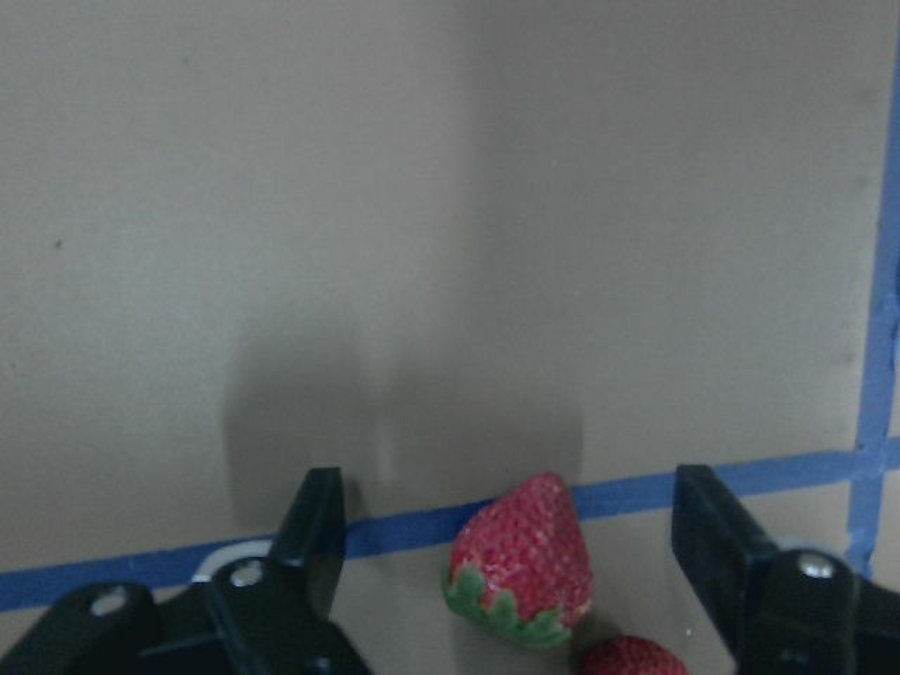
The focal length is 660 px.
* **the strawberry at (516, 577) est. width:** 29 millimetres.
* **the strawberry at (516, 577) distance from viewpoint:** 133 millimetres.
